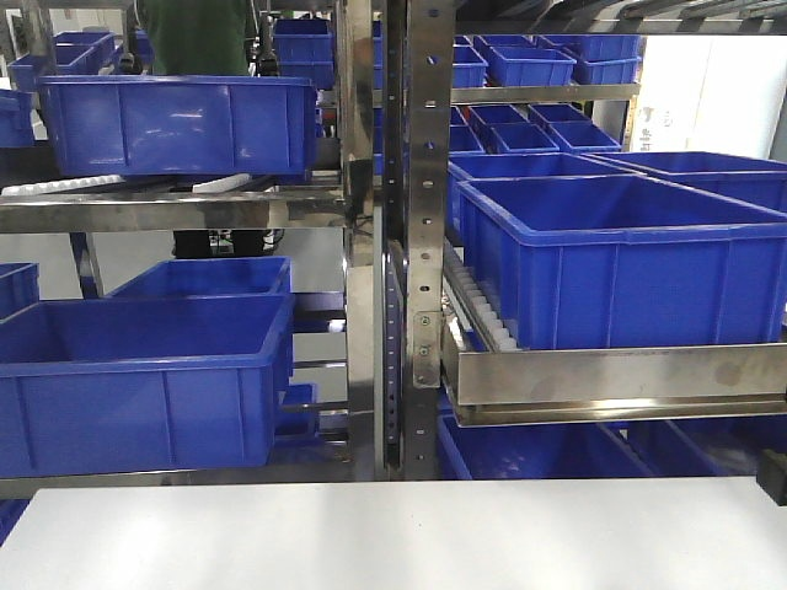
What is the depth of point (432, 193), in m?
0.773
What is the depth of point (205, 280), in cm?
156.4
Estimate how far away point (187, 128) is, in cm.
110.5
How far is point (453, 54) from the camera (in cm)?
70.0
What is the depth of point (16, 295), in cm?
139.4
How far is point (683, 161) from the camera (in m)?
1.635
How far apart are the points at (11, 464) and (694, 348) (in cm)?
93.1
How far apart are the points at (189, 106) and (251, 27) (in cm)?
181.6
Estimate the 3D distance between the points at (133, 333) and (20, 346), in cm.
19.0
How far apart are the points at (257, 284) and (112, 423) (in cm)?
75.7
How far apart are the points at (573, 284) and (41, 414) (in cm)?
73.6
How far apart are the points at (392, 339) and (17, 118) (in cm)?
100.9
